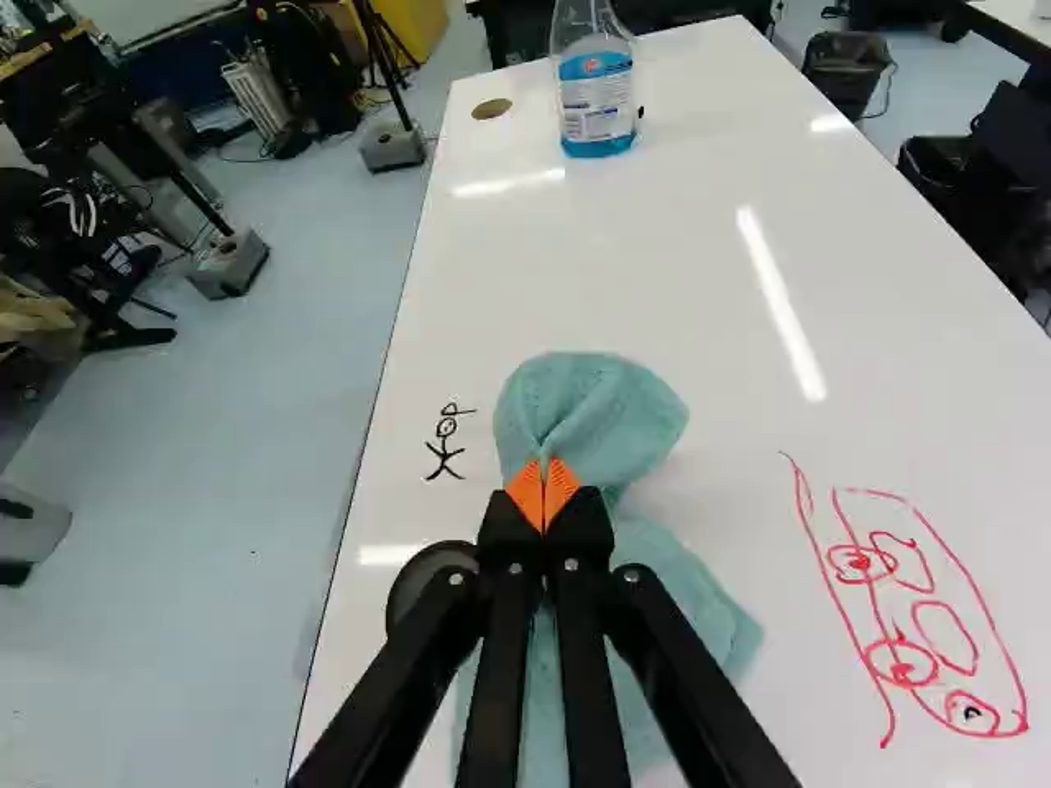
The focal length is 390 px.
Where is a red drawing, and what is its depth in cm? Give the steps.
Location: (910, 603)
Edges: (840, 616), (967, 571)
Apparent size = √((967 - 840)² + (616 - 571)²) = 135 px
Actual size ≈ 8.1 cm
Distance = focal length · actual size / apparent size = 390 · 8.1 / 135 = 23.4 cm
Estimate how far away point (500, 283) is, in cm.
45.7
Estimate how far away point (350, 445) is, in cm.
132.9
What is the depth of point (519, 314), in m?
0.422
